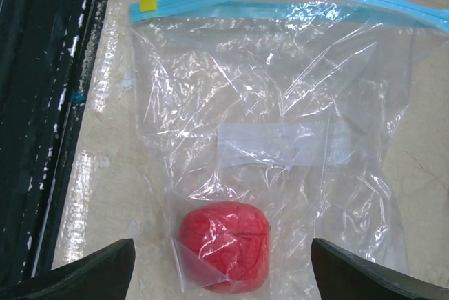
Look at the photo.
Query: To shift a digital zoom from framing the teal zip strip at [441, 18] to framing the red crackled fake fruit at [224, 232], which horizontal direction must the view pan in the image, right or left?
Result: left
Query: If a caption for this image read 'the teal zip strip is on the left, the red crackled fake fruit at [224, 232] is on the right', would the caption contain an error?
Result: yes
